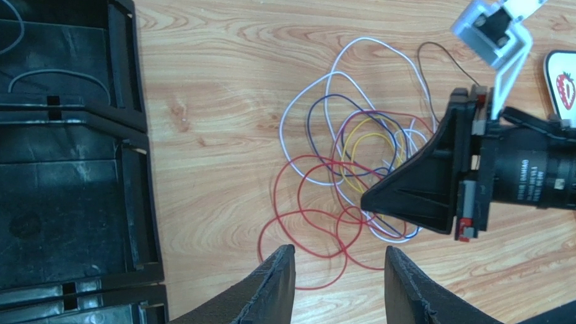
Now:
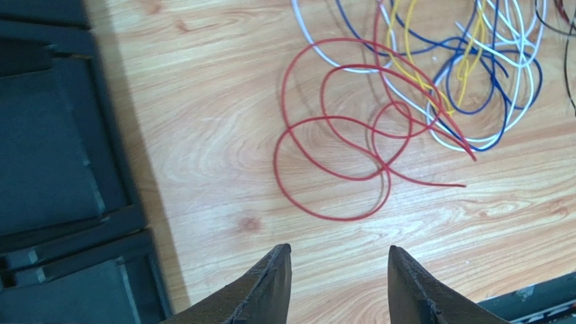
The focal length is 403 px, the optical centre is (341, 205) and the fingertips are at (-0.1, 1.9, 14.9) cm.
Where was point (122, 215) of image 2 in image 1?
[151, 268]
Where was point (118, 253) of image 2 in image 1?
[145, 298]
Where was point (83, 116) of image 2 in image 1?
[134, 192]
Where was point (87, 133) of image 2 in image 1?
[135, 203]
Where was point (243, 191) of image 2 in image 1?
[233, 265]
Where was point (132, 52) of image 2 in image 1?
[162, 155]
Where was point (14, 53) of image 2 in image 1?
[95, 143]
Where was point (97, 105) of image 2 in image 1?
[144, 185]
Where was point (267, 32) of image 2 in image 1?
[261, 152]
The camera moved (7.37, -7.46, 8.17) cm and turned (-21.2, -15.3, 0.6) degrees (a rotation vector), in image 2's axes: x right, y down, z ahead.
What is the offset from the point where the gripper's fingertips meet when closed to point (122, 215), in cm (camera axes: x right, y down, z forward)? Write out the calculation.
In image 1: (151, 268)
Lens distortion: small
Corrected for the turn = (151, 268) rotated by (21.2, 15.3, -0.6) degrees = (270, 118)
Shift in x = 270 - 122 = 148 px
Pixels from centre = 270 - 341 = -71 px
Depth = (focal length * move right - pixels from centre * move ahead) / shift = (403 * 7.37 - (-71) * 8.17) / 148 = (2970.11 - (-580.07)) / 148 = 3550.18 / 148 = 24.0 cm
Right of the camera: about -13.2 cm
Down from the camera: about 0.6 cm
From the fingertips = (right, down, depth) - fingertips = (-13.2, 0.6, 24.0) - (-0.1, 1.9, 14.9) = (-13.1, -1.3, 9.1) cm
If I closed now, would that point be between the fingertips? no
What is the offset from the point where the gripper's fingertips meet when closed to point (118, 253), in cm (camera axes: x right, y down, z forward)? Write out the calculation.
In image 1: (145, 298)
Lens distortion: small
Corrected for the turn = (145, 298) rotated by (21.2, 15.3, -0.6) degrees = (268, 146)
Shift in x = 268 - 118 = 150 px
Pixels from centre = 268 - 341 = -73 px
Depth = (focal length * move right - pixels from centre * move ahead) / shift = (403 * 7.37 - (-73) * 8.17) / 150 = (2970.11 - (-596.41)) / 150 = 3566.52 / 150 = 23.8 cm
Right of the camera = (x - centre x) * depth / focal length = (118 - 341) * 23.8 / 403 = -13.2 cm
Down from the camera = (y - centre y) * depth / focal length = (253 - 205) * 23.8 / 403 = 2.8 cm
From the fingertips = (right, down, depth) - fingertips = (-13.2, 2.8, 23.8) - (-0.1, 1.9, 14.9) = (-13.1, 0.9, 8.9) cm
If I closed now, would that point be between the fingertips? no
